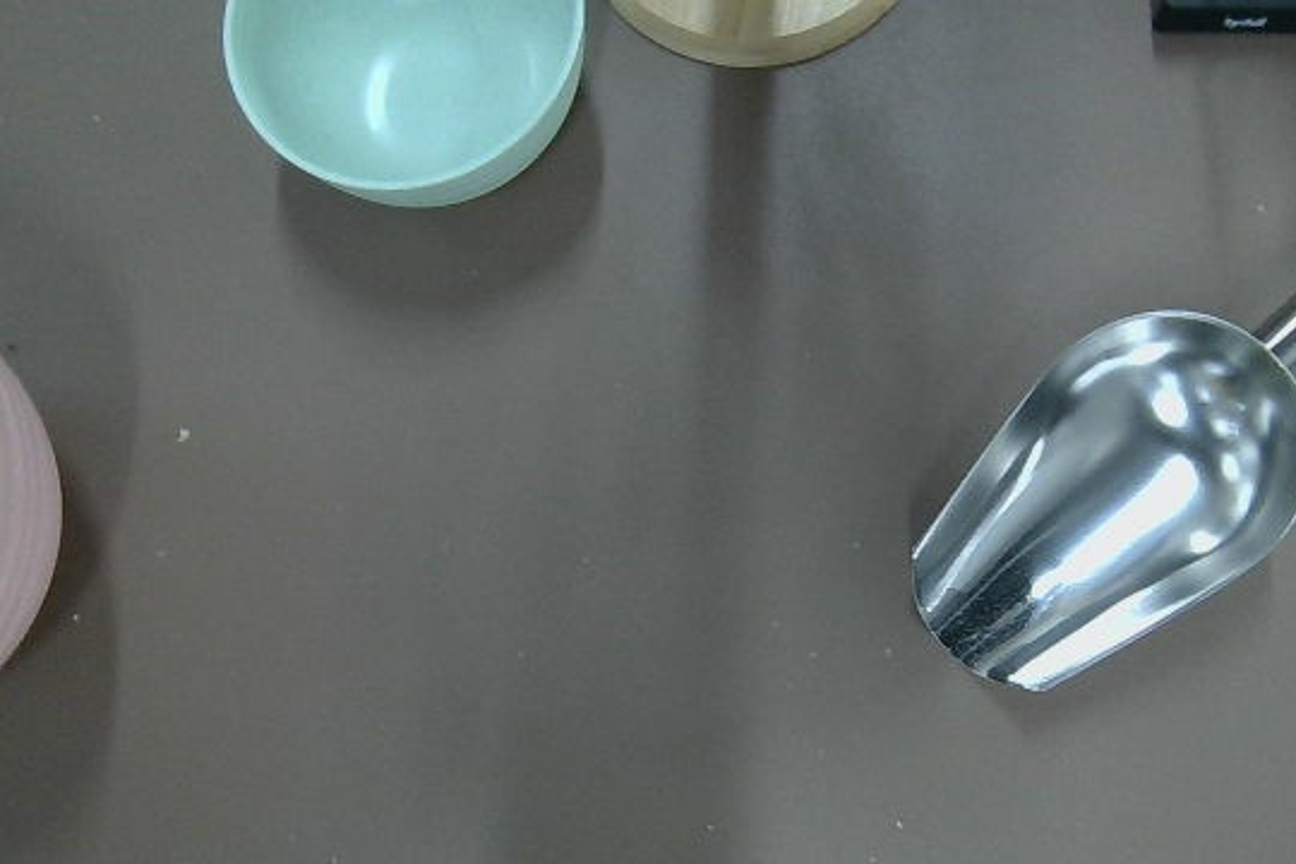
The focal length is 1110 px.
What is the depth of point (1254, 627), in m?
0.411
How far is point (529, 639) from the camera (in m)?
0.428
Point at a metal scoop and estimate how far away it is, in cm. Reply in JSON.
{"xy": [1122, 529], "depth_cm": 39.7}
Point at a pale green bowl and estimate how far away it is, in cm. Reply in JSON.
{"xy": [402, 87], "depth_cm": 44.9}
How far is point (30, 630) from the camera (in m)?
0.442
